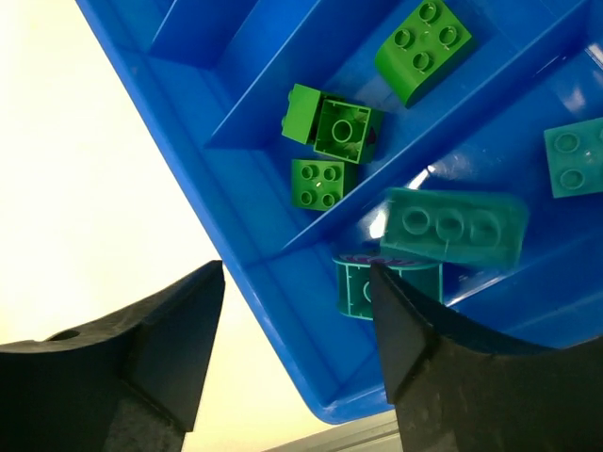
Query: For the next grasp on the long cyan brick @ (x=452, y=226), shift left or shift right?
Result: Right.
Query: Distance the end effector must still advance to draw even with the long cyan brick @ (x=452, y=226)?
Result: Roughly 32 mm.
